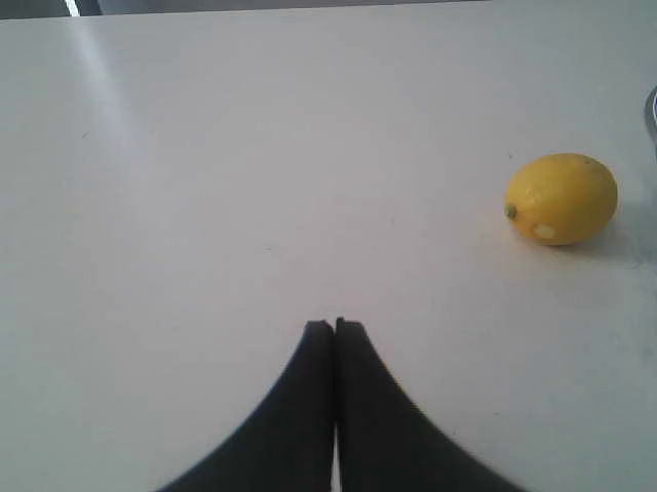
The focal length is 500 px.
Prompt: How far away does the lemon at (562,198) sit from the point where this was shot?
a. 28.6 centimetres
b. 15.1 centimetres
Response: a

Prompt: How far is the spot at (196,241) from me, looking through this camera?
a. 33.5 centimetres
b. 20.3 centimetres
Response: a

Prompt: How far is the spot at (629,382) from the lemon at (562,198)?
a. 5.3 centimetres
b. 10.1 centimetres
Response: b

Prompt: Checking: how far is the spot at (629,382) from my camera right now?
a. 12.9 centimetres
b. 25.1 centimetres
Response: b

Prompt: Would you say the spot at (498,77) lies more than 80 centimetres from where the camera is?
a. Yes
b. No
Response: b

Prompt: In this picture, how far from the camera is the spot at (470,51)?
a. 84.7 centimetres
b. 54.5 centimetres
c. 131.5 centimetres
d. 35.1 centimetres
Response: b

